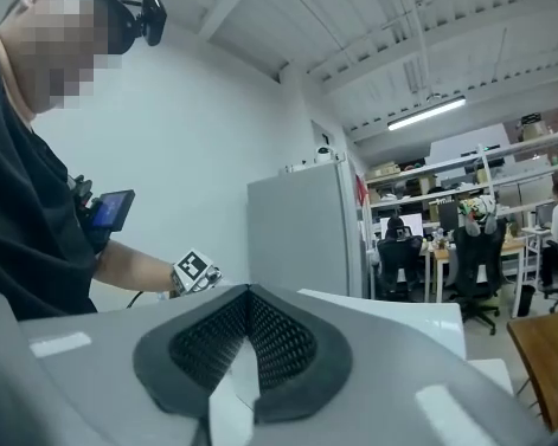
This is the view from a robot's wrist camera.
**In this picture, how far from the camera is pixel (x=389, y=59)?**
That's 127.8 cm.

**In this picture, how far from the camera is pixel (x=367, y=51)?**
That's 131.8 cm.

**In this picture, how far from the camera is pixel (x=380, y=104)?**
That's 229.0 cm.

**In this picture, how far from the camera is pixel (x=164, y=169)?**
That's 74.5 cm.

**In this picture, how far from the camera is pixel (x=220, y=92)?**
That's 101.7 cm.

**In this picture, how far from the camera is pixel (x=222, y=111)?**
That's 102.0 cm.

